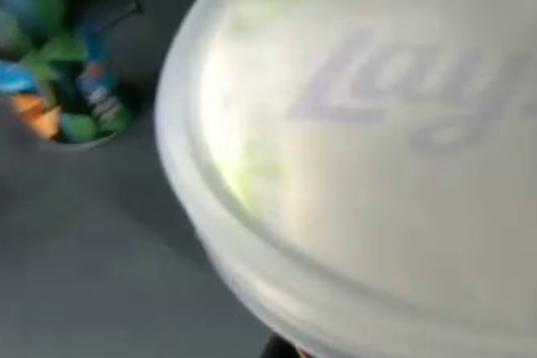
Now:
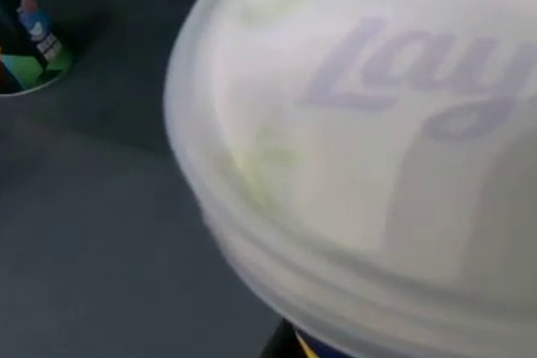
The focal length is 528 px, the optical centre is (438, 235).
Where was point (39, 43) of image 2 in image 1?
[96, 106]
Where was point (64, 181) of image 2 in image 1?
[77, 253]
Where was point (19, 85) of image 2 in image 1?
[75, 139]
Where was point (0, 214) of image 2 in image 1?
[10, 277]
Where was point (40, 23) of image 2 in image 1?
[103, 86]
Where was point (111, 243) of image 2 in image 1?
[90, 337]
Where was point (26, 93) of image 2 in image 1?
[82, 146]
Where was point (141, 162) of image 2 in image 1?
[151, 247]
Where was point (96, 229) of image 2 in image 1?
[84, 316]
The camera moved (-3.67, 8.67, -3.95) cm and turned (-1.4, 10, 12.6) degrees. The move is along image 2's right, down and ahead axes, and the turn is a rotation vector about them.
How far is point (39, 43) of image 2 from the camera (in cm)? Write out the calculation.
Same point in image 1: (96, 106)
Lens distortion: too large to triangulate
Depth ≈ 33.4 cm
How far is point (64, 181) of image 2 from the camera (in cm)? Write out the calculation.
Same point in image 1: (77, 253)
Lens distortion: small
Corrected for the turn = (77, 253) rotated by (1.4, -10, -12.6) degrees = (-62, 343)
Parallax in y = 343 - 181 = 162 px
Pixels from centre = 343 - 235 = 108 px
Depth = (focal length · move down - pixels from centre · move ahead) / parallax = (528 · 8.67 - 108 · (-3.95)) / 162 = (4577.76 - (-426.6)) / 162 = 5004.36 / 162 = 30.9 cm
